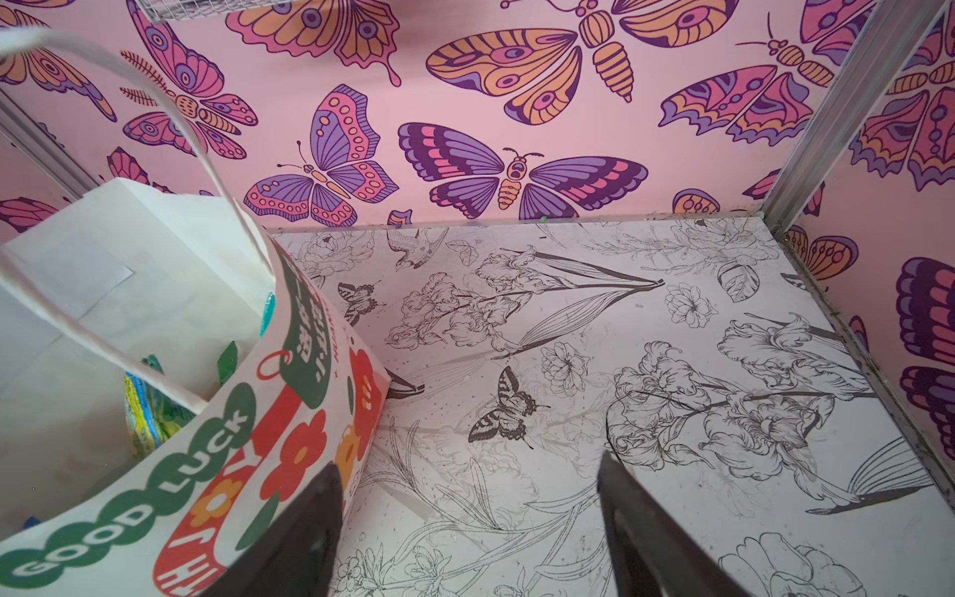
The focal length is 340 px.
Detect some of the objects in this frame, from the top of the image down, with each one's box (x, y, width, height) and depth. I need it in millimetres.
- white paper shopping bag: [0, 180, 388, 417]; 155 mm
- yellow blue snack packet: [124, 355, 70, 106]; 208 mm

